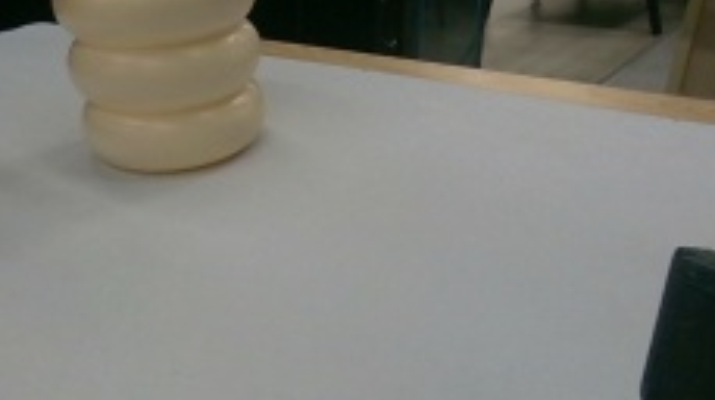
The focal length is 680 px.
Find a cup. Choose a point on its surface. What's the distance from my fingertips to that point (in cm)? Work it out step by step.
Where the fingertips would meet: at (314, 327), depth ≈ 11.2 cm
Cup: at (163, 57), depth ≈ 32.7 cm
Forward = object depth - fingertip depth = 32.7 - 11.2 = 21.5 cm
Right of the fingertips ≈ -5.6 cm
Down from the fingertips ≈ -11.7 cm
Total distance = √(forward² + right² + down²) = √(21.5² + (-5.6)² + (-11.7)²) = 25.1 cm
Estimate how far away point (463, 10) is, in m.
1.945
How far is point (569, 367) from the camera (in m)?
0.212
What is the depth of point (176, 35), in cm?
32.2
